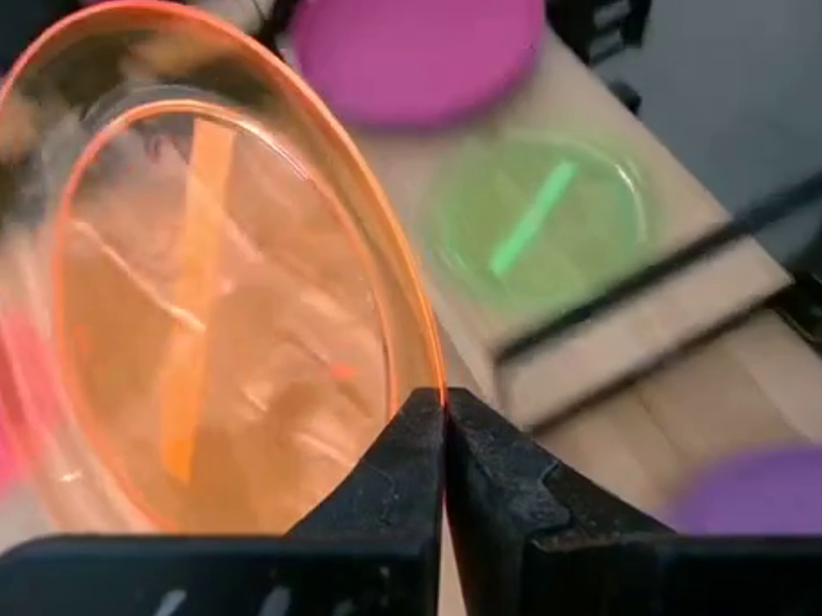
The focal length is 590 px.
The physical width of the small green plate at (x=542, y=224) comes out to 149 mm.
Checking the glossy translucent orange plate at (x=190, y=241) against the small green plate at (x=542, y=224), the farther from the camera turns out to be the small green plate.
The purple plate at (x=411, y=55) appears at a camera distance of 447 mm.
The real-world distance between the small green plate at (x=542, y=224) and the glossy translucent orange plate at (x=190, y=241) is approximately 296 mm.
